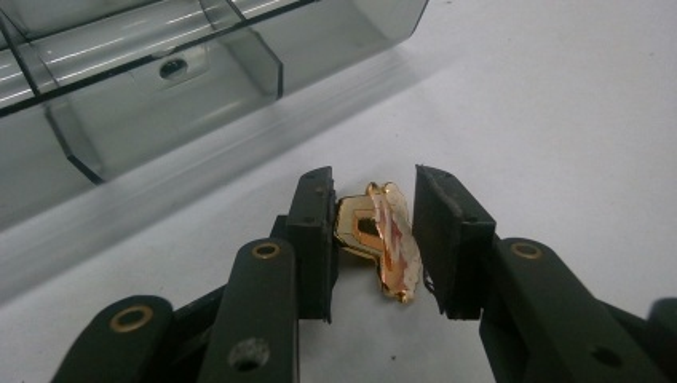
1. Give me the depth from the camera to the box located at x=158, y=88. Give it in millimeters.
~81 mm.
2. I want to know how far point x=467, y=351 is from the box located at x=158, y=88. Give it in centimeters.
~10.9 cm.
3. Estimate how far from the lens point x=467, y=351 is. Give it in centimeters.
~10.1 cm.
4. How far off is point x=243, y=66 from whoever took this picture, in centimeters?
~9.2 cm.
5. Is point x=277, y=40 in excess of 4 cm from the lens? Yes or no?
Yes.
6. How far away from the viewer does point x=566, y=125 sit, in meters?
~0.143 m.
